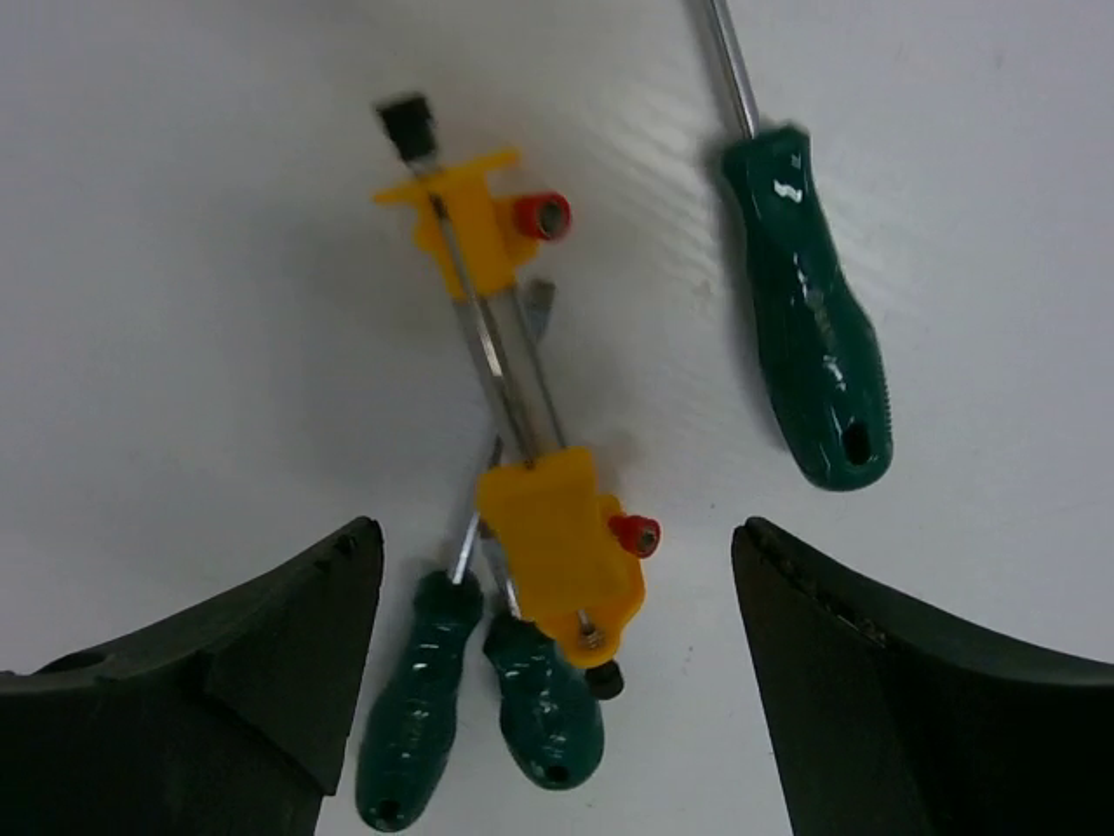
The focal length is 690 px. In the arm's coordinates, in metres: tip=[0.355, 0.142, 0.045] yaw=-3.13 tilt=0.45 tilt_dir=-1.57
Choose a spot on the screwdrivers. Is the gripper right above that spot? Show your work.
Screwdrivers: pixel (810, 333)
Spot straight below the gripper: (556, 491)
Error right in the picture ≈ 0.064 m
Error up in the picture ≈ 0.032 m
Picture right, in the arm's axes = (cos(yaw), sin(yaw)) = (cos(-3.13), sin(-3.13)) = (-1.000, -0.012)
Picture up, in the arm's axes = (-sin(yaw), cos(yaw)) = (0.012, -1.000)
Move = error right * picture right + error up * picture up = 0.064 * (-1.000, -0.012) + 0.032 * (0.012, -1.000) = (-0.064, -0.033) m
Target = tip + move = (0.355, 0.142) + (-0.064, -0.033) = (0.291, 0.109) m
Length of the move = sqrt((-0.064)^2 + (-0.033)^2) = 0.072 m
Lined up (within 0.02 m)? 0.072 >= 0.02, so no
